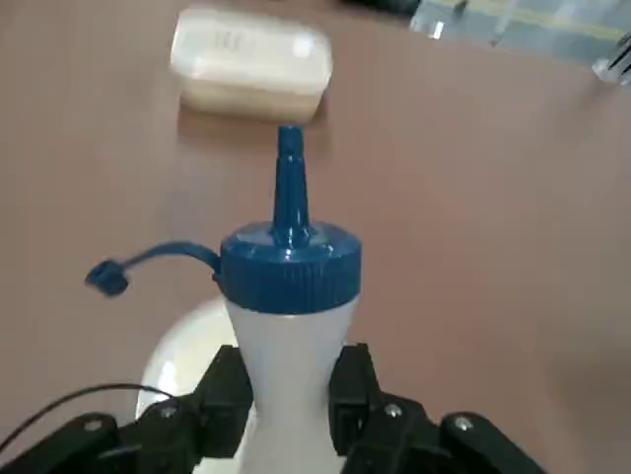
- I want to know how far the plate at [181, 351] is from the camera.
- Around 12.8 inches
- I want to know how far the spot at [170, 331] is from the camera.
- Around 13.6 inches
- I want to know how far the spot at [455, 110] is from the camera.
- Around 24.6 inches
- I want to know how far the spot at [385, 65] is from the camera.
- Around 25.5 inches
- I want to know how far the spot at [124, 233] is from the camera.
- Around 15.2 inches
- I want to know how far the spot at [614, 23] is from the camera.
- Around 116.7 inches
